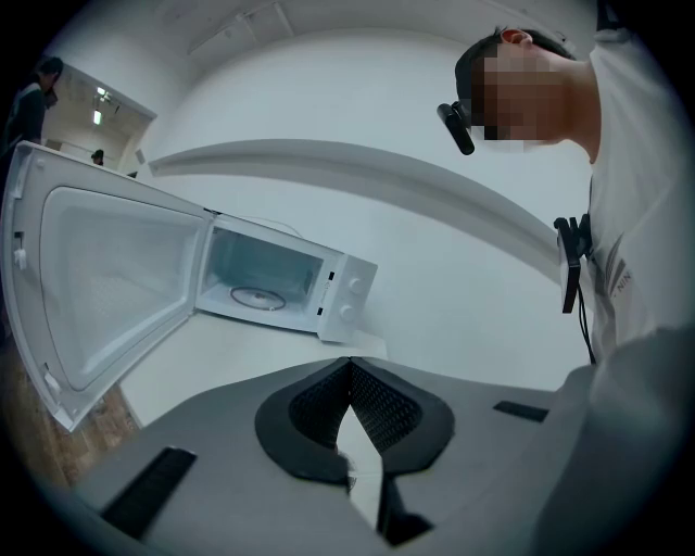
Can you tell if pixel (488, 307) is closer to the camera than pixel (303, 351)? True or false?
false

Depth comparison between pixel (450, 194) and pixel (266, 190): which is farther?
Pixel (266, 190) is the more distant one.

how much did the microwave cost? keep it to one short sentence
i can't tell its price from the photo.

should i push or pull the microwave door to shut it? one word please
push

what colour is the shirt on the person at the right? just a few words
white or light grey

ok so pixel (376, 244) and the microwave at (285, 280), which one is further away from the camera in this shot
Looks like pixel (376, 244).

